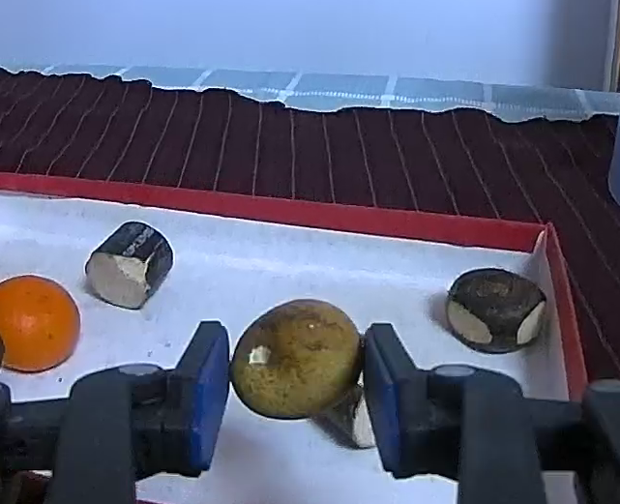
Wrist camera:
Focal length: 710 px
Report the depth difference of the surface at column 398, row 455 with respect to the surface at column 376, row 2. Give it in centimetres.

Around -76.8 cm, I think.

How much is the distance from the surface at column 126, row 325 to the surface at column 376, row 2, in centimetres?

About 66.5 cm, straight-line.

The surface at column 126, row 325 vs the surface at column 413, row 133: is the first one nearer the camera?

yep

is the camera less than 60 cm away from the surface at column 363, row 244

yep

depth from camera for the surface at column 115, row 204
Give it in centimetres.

38.0 cm, roughly.

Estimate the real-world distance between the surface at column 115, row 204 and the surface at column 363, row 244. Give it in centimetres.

Roughly 13.4 cm.

